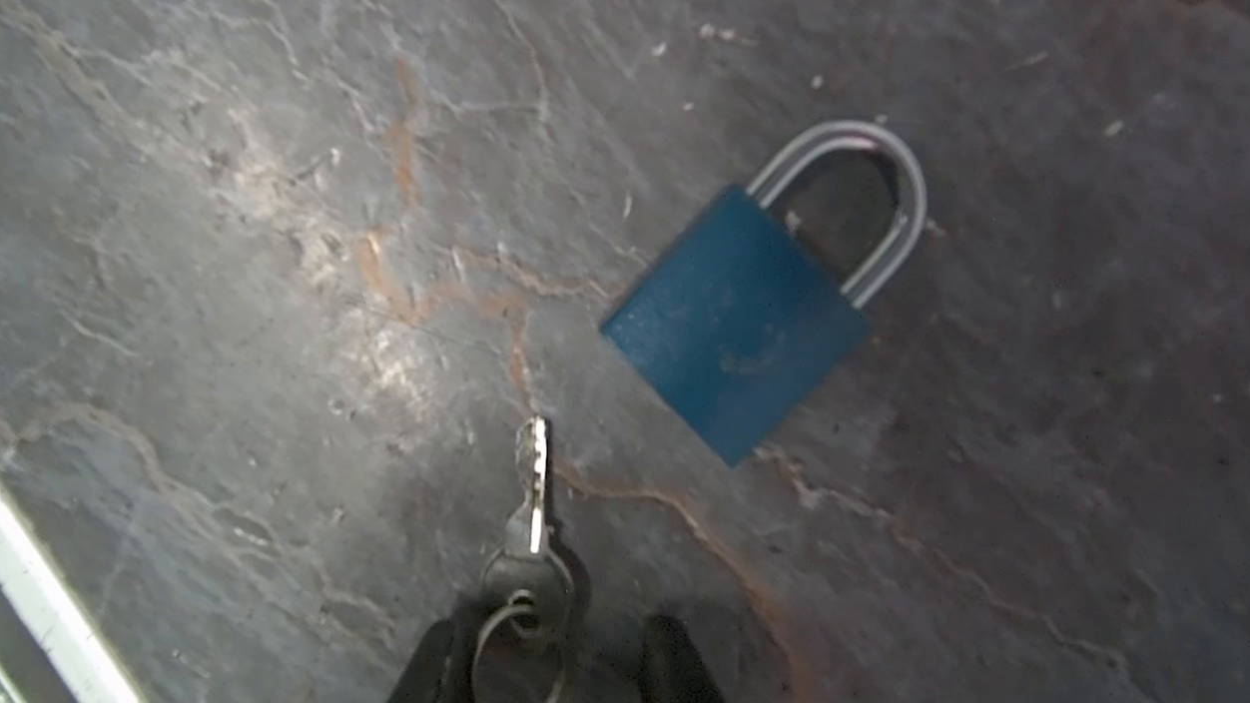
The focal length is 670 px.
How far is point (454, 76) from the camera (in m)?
0.091
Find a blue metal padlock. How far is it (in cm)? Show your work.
Pixel: (737, 322)
Opposite edges: (714, 201), (855, 343)
Apparent span = √((855 - 714)² + (343 - 201)²) = 200 px
True span ≈ 2.5 cm
Depth = focal length · true span / apparent span = 670 · 2.5 / 200 = 8.4 cm
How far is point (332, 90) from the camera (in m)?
0.092
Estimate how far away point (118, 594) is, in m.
0.101
